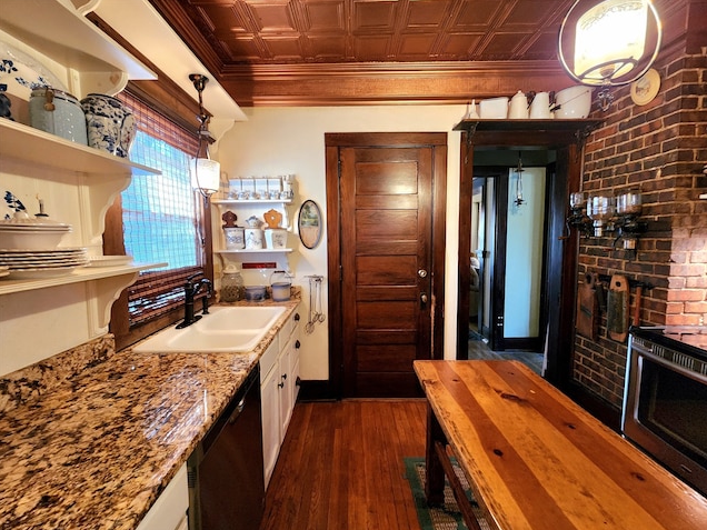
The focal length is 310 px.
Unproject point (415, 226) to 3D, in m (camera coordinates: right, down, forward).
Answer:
(0.51, -0.32, 2.58)

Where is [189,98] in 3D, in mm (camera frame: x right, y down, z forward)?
(-1093, -1113, 2066)

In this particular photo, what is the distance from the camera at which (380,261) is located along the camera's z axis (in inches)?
103

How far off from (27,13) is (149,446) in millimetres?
1270

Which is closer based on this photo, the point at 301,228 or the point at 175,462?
the point at 175,462

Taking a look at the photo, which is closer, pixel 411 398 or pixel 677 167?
pixel 677 167

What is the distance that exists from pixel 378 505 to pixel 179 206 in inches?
84.3

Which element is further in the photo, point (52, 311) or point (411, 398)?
point (411, 398)

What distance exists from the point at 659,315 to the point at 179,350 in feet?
8.66

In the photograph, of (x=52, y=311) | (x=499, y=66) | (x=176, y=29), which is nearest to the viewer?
(x=52, y=311)

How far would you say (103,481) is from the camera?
2.21ft

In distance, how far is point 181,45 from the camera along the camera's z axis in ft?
4.87

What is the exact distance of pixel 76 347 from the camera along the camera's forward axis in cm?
119

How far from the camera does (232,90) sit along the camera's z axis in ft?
8.20

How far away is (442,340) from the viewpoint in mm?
2671

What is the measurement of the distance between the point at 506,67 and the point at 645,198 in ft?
4.52

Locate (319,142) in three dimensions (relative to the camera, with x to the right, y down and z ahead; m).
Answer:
(-0.28, -1.01, 2.55)

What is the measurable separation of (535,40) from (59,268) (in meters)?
2.89

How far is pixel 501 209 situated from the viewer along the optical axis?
3.66 m

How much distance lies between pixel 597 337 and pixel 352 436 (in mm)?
1965

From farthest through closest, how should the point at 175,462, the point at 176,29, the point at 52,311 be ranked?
the point at 176,29, the point at 52,311, the point at 175,462

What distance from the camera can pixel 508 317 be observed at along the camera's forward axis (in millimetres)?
3796

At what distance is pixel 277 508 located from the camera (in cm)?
163
